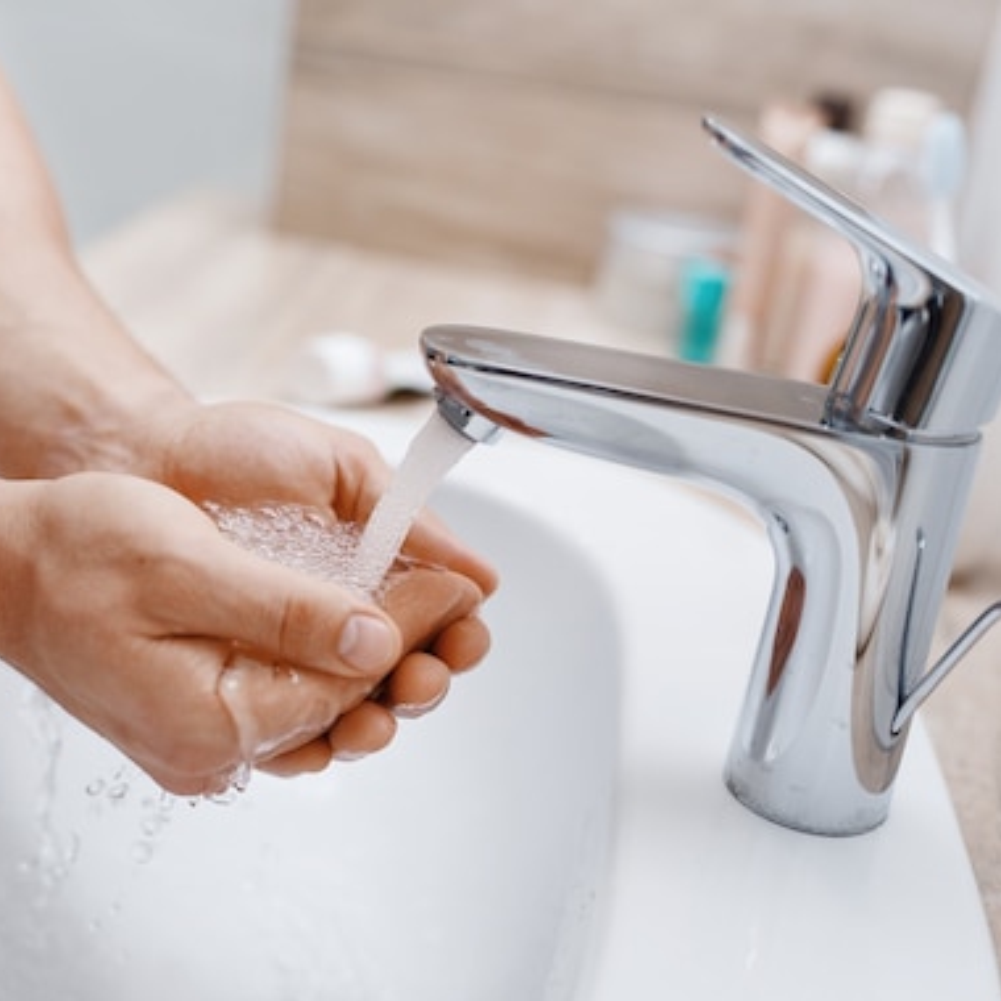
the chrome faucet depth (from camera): 556 millimeters
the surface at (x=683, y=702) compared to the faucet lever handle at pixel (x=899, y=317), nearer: the faucet lever handle at pixel (x=899, y=317)
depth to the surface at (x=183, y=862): 694 millimeters
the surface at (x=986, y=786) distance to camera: 650 millimeters
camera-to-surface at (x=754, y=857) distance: 576 millimeters
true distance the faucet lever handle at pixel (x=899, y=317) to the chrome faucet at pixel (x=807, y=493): 47 millimeters
